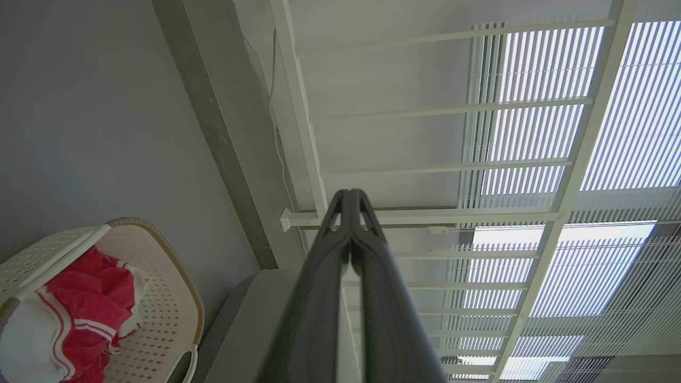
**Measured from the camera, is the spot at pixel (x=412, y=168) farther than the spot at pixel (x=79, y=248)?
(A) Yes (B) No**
A

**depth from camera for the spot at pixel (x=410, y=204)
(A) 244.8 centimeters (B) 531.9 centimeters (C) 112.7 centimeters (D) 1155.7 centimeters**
C

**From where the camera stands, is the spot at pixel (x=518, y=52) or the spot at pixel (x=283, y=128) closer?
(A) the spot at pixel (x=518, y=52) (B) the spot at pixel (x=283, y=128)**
A

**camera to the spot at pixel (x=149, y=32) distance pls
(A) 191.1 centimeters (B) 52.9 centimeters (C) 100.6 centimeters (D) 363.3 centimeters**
B

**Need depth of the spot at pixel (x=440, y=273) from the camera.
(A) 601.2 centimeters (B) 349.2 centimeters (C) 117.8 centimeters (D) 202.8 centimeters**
C

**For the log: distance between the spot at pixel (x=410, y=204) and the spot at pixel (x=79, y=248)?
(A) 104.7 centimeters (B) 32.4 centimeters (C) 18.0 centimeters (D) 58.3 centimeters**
A

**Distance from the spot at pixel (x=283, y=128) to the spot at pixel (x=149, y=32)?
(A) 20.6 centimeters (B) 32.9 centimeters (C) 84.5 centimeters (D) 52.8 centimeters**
D

